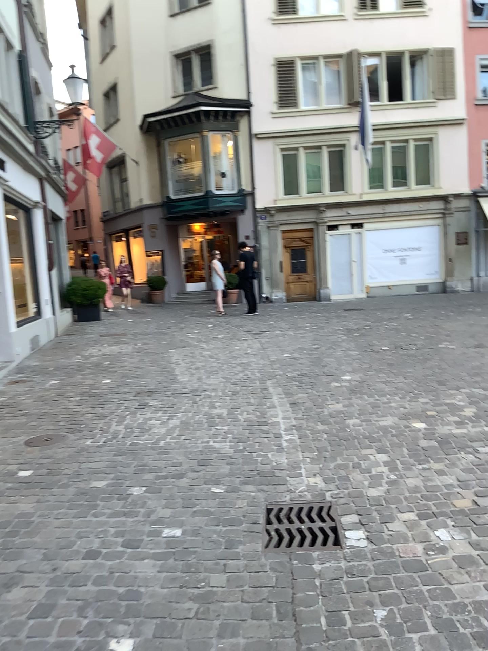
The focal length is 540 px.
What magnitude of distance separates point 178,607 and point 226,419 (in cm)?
251

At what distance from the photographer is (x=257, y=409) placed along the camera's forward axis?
4867 millimetres

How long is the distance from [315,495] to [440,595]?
3.45ft

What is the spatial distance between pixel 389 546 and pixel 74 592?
1384 millimetres

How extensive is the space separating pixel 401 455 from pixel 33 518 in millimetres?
2248

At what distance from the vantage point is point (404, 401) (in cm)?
474

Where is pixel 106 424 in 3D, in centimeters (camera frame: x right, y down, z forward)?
(-114, 89, 453)

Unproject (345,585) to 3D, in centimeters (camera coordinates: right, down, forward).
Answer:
(42, 108, 220)

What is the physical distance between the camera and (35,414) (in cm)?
488

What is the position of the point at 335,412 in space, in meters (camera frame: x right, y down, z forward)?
(0.79, 0.80, 4.63)

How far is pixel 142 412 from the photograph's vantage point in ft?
16.0

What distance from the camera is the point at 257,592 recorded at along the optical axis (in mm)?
2193

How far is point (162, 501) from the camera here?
308 cm

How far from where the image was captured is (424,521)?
2650 mm

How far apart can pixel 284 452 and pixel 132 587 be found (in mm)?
1719

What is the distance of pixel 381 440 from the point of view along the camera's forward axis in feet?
12.6

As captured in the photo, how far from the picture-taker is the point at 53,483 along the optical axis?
3365mm

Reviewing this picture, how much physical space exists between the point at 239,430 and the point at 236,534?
5.44ft
